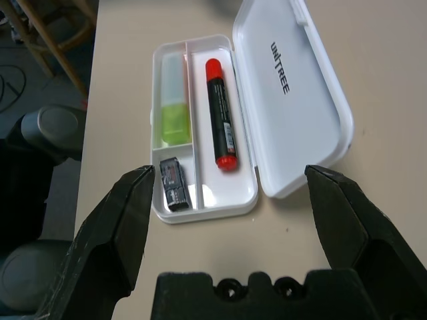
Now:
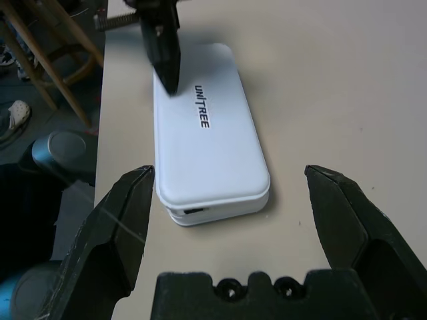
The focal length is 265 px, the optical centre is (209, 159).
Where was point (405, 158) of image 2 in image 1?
[404, 166]
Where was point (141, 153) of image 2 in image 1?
[130, 142]
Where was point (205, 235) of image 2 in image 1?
[190, 234]
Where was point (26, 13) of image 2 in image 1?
out of view
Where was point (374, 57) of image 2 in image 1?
[385, 51]
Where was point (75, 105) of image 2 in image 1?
[72, 73]
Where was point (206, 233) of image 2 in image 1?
[192, 232]
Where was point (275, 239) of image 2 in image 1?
[261, 244]
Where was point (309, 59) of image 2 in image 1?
hidden
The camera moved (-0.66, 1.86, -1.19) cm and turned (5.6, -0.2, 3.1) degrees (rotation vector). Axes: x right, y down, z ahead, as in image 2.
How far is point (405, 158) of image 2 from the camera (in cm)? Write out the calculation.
Same point in image 1: (404, 166)
Lens distortion: small
With the camera's turn undone = (404, 166) rotated by (-5.6, 0.2, -3.1) degrees = (407, 181)
Parallax in y = 181 - 158 = 23 px
Pixels from centre = 181 - 159 = 22 px
Depth = (focal length * move down - pixels from centre * move ahead) / parallax = (265 * 1.86 - 22 * (-1.19)) / 23 = (492.9 - (-26.18)) / 23 = 519.08 / 23 = 22.6 cm
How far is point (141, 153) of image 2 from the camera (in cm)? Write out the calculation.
Same point in image 1: (130, 142)
Lens distortion: small
With the camera's turn undone = (130, 142) rotated by (-5.6, 0.2, -3.1) degrees = (131, 172)
Parallax in y = 172 - 153 = 19 px
Pixels from centre = 172 - 159 = 13 px
Depth = (focal length * move down - pixels from centre * move ahead) / parallax = (265 * 1.86 - 13 * (-1.19)) / 19 = (492.9 - (-15.47)) / 19 = 508.37 / 19 = 26.8 cm
